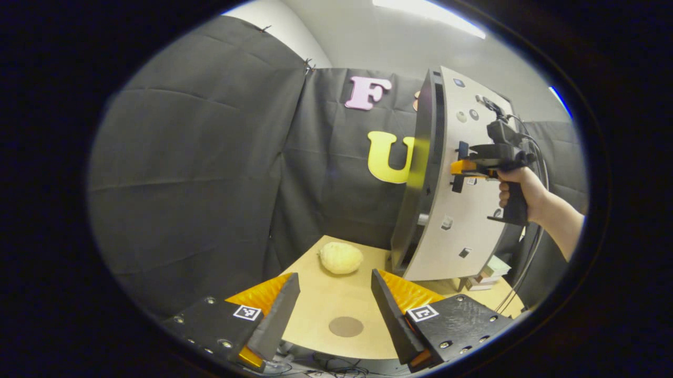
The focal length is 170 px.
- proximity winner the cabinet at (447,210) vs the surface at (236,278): the cabinet at (447,210)
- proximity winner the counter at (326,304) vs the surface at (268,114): the counter at (326,304)
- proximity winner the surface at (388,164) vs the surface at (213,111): the surface at (213,111)
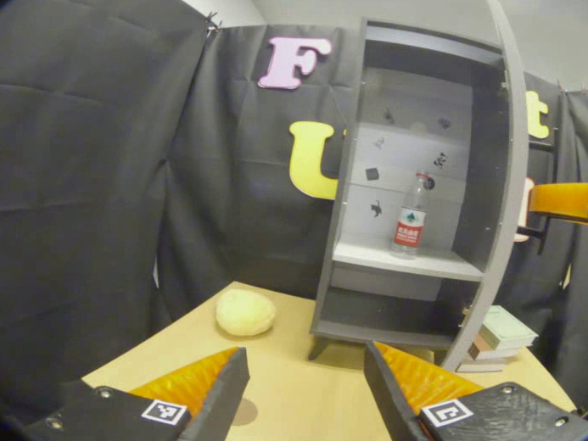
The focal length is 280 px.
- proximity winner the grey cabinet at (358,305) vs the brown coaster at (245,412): the brown coaster
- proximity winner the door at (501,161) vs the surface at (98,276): the door at (501,161)
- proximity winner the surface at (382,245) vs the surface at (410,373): the surface at (410,373)
